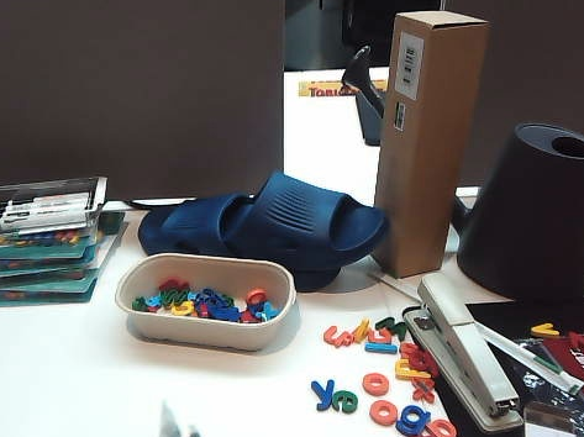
After rotating the image 180 degrees, does the stapler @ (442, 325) appear to the left of the black kettle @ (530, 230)?

no

Dragging the black kettle to the left in the image: toward the centre or away from the centre?

toward the centre

Is more or less of the stapler found on the photo's right half than on its left half?

more

